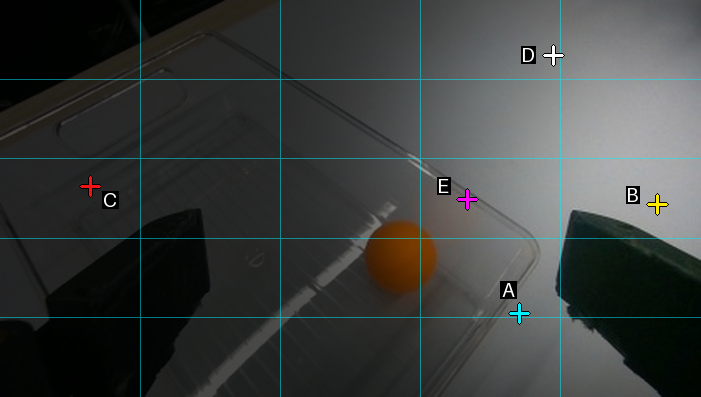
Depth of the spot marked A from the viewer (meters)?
roughly 0.20 metres
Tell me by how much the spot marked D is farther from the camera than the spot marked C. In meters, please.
roughly 0.06 metres
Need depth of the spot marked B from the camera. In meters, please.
roughly 0.24 metres
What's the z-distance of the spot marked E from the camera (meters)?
roughly 0.25 metres
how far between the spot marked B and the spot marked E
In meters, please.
roughly 0.13 metres
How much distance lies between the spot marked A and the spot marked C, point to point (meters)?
roughly 0.32 metres
